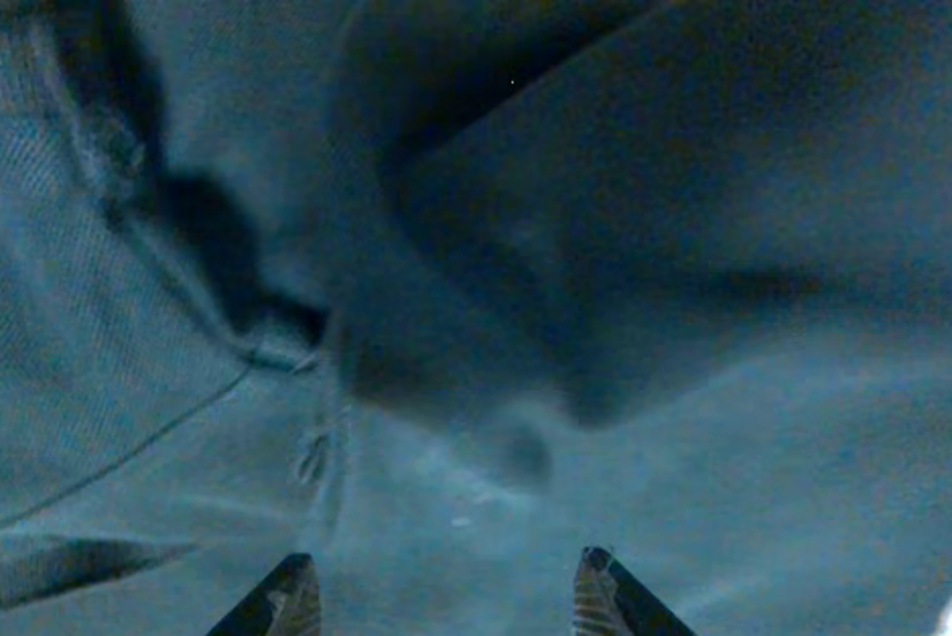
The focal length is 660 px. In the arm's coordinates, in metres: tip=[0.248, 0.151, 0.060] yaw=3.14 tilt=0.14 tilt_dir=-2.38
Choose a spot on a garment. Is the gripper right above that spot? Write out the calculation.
Garment: pixel (433, 291)
Going straight down, the gripper lands at: (418, 443)
Error right in the image ≈ 0.003 m
Error up in the image ≈ 0.033 m
Image right, in the arm's axes = (cos(yaw), sin(yaw)) = (cos(3.14), sin(3.14)) = (-1.000, 0.002)
Image up, in the arm's axes = (-sin(yaw), cos(yaw)) = (-0.002, -1.000)
Move = error right × image right + error up × image up = 0.003 × (-1.000, 0.002) + 0.033 × (-0.002, -1.000) = (-0.003, -0.033) m
Goal = tip + move = (0.248, 0.151) + (-0.003, -0.033) = (0.245, 0.118) m
Length of the move = √((-0.003)² + (-0.033)²) = 0.033 m
Lined up (within 0.02 m)? 0.033 ≥ 0.02, so no
